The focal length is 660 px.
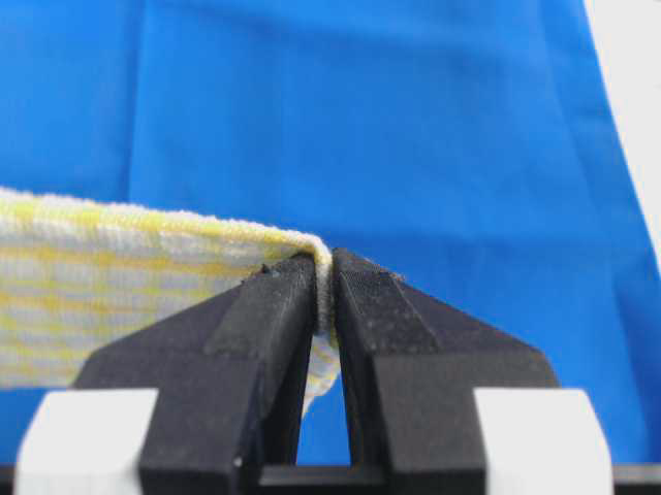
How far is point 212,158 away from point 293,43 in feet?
0.313

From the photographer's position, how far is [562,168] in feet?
1.279

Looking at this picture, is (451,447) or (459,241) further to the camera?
(459,241)

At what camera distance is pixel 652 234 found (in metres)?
0.379

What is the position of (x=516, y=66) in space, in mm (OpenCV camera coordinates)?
(127, -114, 420)

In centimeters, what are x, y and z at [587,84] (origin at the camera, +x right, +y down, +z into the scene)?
(17.5, -10.4, 42.7)

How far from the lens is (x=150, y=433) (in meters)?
0.074

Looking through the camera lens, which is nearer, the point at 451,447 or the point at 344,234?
the point at 451,447

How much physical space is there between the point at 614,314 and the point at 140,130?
271mm

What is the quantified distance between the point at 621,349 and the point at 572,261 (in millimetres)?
53

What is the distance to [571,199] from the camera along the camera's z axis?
1.248ft

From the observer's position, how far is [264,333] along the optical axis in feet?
0.332

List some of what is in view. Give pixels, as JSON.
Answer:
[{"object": "checked towel", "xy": [123, 289]}]

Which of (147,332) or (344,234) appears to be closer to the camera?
(147,332)

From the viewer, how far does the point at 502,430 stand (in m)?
0.075

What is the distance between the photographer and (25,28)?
354 mm

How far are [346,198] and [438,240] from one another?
54mm

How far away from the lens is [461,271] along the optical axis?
13.63 inches
